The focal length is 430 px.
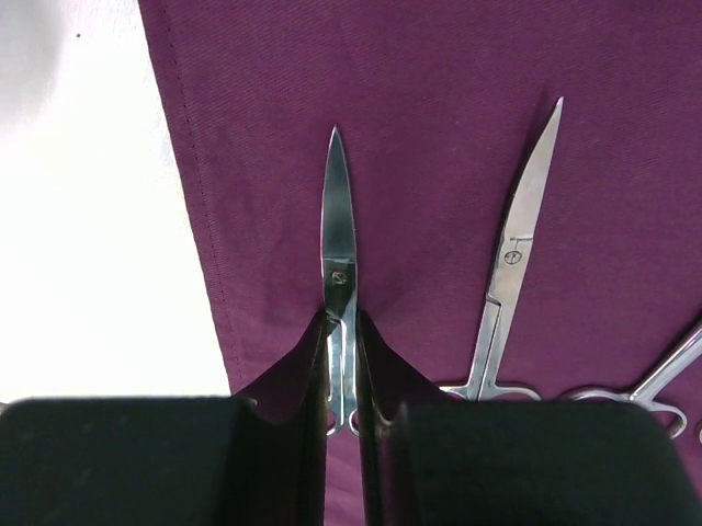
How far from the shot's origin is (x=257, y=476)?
36 mm

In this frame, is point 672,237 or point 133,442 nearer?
point 133,442

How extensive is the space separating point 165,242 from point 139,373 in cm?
6.9

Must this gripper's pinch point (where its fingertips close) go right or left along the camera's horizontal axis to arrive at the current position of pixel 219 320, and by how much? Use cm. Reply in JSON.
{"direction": "left", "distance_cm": 4.3}

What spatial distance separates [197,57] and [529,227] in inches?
3.86

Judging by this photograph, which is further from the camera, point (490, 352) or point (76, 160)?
point (490, 352)

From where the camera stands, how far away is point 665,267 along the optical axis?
129 mm

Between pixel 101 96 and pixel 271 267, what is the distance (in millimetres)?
65

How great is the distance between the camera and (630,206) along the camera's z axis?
0.386 ft

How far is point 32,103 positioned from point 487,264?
0.438 feet

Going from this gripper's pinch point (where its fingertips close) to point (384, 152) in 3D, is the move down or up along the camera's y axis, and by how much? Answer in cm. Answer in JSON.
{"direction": "up", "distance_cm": 4.9}

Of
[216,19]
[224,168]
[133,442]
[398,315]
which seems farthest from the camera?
[398,315]

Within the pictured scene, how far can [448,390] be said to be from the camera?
0.530ft

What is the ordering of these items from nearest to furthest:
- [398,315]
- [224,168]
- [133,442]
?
[133,442]
[224,168]
[398,315]

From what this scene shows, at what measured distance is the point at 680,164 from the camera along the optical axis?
11.0 cm

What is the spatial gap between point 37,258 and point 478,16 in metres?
0.15

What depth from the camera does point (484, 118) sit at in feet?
0.35

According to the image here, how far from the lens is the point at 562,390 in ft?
0.54

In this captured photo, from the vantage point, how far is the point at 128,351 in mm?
162

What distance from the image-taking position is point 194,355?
0.531ft

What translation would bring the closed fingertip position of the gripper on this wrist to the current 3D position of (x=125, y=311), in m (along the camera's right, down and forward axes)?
(-0.078, -0.002, 0.001)

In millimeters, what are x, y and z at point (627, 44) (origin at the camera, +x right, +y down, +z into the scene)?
(64, -49, 94)

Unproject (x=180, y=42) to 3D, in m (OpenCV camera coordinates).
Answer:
(-0.038, -0.051, 0.097)

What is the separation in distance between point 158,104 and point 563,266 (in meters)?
0.12

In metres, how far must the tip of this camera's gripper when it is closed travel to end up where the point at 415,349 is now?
0.03

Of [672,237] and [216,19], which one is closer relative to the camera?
[216,19]

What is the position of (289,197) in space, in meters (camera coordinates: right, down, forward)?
(-0.016, -0.018, 0.119)
